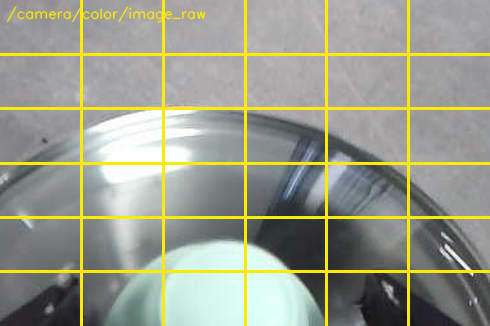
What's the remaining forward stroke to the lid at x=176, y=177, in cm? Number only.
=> 5.9
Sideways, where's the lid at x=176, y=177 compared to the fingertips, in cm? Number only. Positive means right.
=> -1.6
